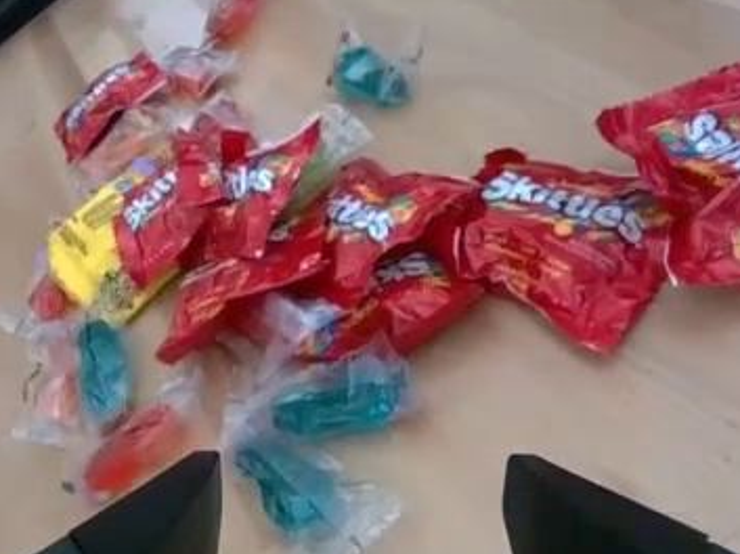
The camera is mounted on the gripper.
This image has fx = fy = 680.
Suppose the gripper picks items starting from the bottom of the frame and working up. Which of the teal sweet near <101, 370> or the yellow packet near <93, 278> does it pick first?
The teal sweet.
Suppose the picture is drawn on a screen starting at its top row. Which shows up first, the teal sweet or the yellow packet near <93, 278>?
The yellow packet.
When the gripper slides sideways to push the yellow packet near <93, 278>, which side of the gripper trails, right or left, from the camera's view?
Right.
